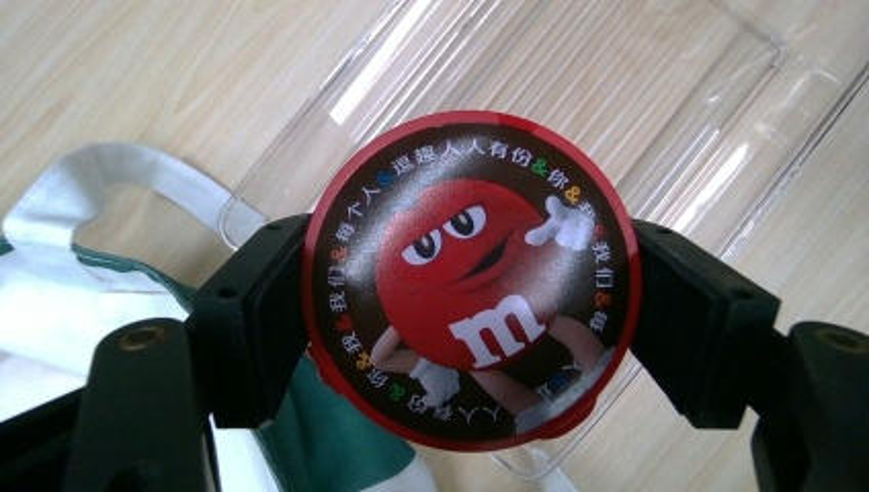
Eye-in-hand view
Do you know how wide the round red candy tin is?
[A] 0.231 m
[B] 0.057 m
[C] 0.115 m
[B] 0.057 m
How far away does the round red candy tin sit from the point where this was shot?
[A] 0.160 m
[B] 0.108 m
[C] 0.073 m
[C] 0.073 m
